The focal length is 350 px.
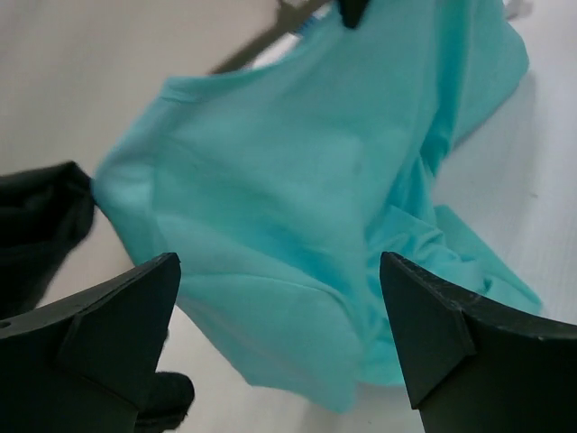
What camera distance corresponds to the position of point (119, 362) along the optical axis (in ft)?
0.32

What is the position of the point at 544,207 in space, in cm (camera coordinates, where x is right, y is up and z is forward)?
(24.5, 1.3, 33.8)

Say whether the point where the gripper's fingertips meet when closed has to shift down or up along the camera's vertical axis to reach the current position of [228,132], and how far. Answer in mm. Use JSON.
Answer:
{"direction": "up", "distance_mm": 73}

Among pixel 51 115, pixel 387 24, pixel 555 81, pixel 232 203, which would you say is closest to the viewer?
pixel 232 203

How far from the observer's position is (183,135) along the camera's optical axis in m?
0.21

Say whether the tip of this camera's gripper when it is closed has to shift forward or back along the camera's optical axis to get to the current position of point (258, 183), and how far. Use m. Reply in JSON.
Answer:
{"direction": "forward", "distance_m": 0.091}

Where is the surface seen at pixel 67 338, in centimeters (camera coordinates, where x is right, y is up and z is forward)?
(-4.8, -2.5, 7.5)

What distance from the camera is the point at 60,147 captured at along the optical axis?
1.855 ft

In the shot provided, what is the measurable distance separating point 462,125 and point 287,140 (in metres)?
0.24

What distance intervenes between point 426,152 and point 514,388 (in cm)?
37.1

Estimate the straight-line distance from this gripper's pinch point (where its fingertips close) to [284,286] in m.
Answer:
0.09

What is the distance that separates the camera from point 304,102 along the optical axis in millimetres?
258

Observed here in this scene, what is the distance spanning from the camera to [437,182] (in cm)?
40.9

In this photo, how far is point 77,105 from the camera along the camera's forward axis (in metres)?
0.57

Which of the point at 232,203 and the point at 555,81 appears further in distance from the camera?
the point at 555,81

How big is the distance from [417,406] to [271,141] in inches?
7.36

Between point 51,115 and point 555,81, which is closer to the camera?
point 555,81

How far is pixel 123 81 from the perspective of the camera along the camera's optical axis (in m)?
0.62

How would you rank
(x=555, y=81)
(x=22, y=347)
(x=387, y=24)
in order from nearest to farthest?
(x=22, y=347) < (x=387, y=24) < (x=555, y=81)

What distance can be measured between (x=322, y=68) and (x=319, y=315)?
178 millimetres

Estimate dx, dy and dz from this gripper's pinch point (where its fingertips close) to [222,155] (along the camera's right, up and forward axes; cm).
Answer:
(-3.8, 5.8, 7.5)

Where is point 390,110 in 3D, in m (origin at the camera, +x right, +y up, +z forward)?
(0.088, 0.098, 0.309)

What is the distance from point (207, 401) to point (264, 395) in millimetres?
88

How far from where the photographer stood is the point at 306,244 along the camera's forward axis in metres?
0.26

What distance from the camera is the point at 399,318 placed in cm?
12.1

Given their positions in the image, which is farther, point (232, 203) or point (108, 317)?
point (232, 203)

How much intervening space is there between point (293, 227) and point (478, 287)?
178 millimetres
